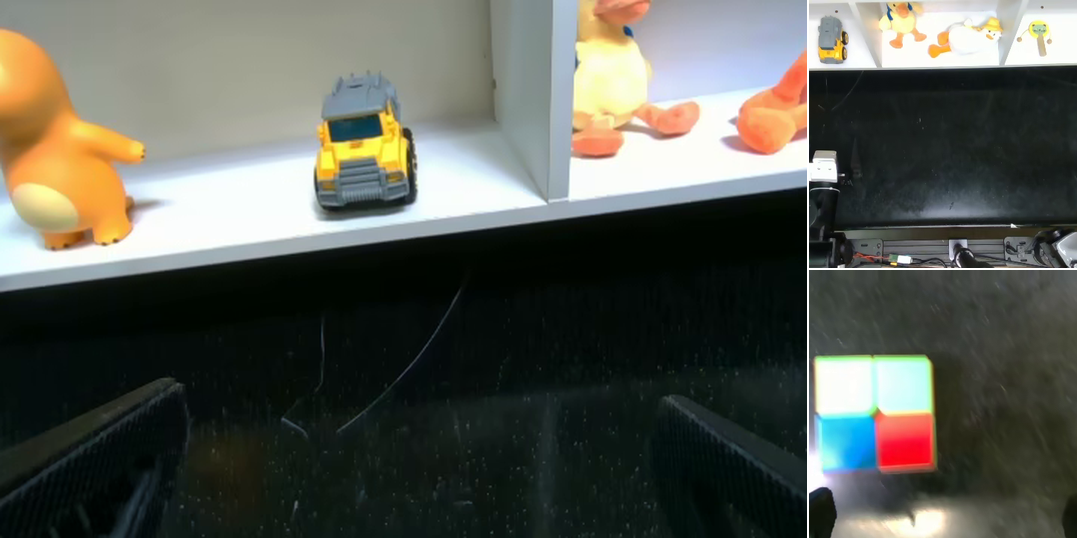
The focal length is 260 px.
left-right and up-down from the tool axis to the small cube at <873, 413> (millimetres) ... left: 35, up: 19
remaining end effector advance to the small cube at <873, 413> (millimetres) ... 31
